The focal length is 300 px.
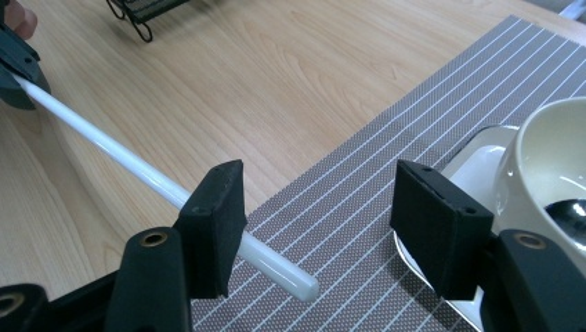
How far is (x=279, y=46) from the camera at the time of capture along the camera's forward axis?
32.4 centimetres

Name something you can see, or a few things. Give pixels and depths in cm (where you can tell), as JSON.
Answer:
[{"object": "wire basket", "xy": [141, 11]}, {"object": "bowl", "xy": [552, 159], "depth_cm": 20.8}]

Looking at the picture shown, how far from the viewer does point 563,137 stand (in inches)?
7.71

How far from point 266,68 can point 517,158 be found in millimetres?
228

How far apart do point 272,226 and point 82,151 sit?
182mm

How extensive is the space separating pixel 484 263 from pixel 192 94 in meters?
0.276

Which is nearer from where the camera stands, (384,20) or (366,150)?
(366,150)

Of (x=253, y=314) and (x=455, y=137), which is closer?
(x=253, y=314)

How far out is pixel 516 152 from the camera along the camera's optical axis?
16.1cm

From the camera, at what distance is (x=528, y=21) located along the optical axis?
1.097ft

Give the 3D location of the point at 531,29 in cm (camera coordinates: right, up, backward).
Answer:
(26.1, 14.9, -32.4)

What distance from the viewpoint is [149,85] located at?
298mm

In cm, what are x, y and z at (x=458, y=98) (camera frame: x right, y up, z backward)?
(15.3, 6.2, -27.3)

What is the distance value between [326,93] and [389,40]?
0.106 metres

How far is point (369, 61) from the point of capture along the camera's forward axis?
0.306m

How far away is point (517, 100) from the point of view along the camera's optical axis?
0.887ft

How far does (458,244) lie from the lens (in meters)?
0.072

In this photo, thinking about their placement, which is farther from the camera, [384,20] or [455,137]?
[384,20]
